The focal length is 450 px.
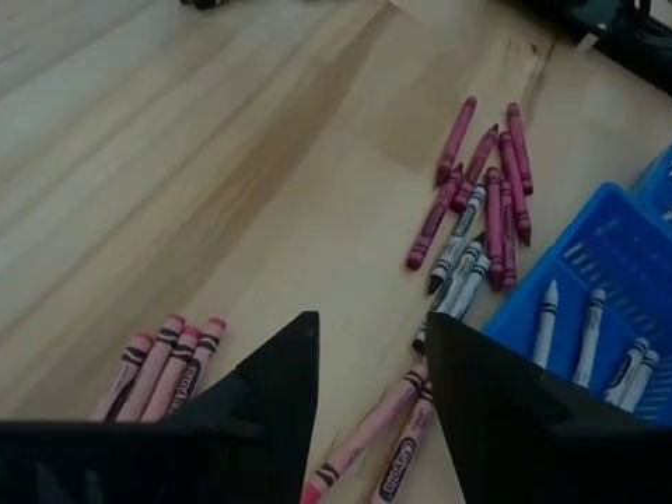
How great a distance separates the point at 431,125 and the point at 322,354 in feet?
0.61

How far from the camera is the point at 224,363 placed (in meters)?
0.21

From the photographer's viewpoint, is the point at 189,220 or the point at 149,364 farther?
the point at 189,220

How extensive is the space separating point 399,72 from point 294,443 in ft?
1.03

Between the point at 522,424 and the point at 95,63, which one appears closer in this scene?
the point at 522,424

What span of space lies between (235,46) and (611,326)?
0.978ft

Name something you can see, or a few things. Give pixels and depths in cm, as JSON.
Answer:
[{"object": "blue basket", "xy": [625, 308], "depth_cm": 27.9}]

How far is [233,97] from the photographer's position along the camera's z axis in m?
0.28

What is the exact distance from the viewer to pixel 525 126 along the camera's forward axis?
347 mm

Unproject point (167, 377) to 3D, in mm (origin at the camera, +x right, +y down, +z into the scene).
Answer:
(-71, 53, 190)

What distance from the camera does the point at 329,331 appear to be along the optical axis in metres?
0.23

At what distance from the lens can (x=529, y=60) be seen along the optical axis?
0.39 meters

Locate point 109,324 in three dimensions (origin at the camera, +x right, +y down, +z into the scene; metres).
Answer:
(-0.100, 0.032, 0.200)

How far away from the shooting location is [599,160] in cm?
35.5

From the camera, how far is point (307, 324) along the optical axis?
0.10 meters

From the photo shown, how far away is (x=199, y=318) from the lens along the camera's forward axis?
0.694 ft

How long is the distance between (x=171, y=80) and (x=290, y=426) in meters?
0.26

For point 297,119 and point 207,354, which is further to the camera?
point 297,119
